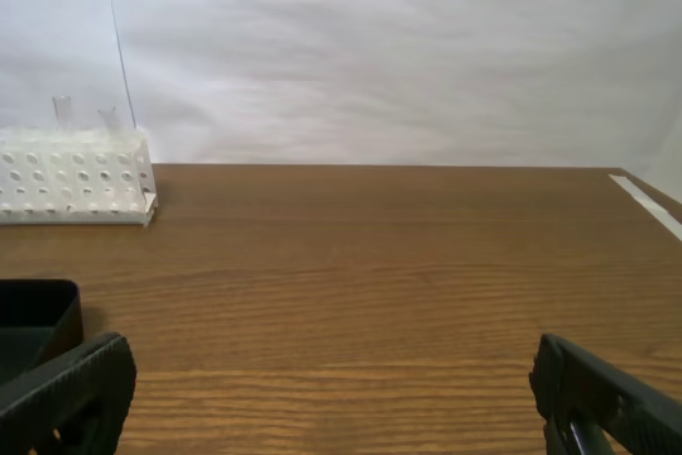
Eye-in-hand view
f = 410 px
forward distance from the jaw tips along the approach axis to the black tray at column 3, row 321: 0.143 meters
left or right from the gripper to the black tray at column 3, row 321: Left
